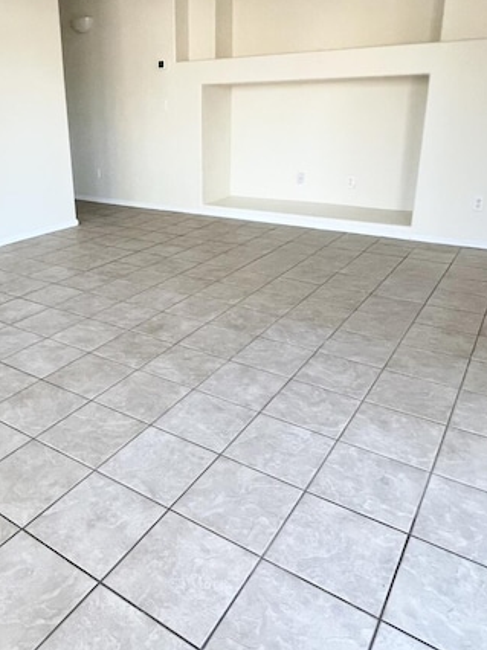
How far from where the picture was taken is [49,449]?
205 centimetres

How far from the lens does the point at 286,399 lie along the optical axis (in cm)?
245

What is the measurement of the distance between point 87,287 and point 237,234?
179 centimetres

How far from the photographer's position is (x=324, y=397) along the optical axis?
8.12ft

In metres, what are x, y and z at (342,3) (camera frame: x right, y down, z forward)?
(0.92, -3.08, 4.93)

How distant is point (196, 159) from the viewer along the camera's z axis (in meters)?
5.48

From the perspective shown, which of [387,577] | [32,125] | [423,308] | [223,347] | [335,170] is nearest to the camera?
[387,577]

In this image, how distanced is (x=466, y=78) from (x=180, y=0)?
9.25 feet

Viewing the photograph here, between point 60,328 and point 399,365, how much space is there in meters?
1.84

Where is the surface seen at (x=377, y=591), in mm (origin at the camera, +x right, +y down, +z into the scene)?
(343, 705, 1617)

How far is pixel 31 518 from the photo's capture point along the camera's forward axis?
1741 millimetres

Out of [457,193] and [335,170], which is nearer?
[457,193]

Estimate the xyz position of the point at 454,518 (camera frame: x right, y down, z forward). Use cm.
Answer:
(64, 59, 189)

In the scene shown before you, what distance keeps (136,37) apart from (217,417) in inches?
184

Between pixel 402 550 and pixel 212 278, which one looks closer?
pixel 402 550

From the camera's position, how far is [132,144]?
5.78 m

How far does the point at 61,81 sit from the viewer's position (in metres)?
4.61

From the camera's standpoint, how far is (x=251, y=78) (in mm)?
4915

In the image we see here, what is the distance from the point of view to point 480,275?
4021 mm

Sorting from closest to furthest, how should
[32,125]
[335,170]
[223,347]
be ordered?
[223,347]
[32,125]
[335,170]

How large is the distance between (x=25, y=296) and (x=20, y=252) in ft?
3.65

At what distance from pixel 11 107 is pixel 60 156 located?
2.28 feet

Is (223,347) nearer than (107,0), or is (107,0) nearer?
(223,347)
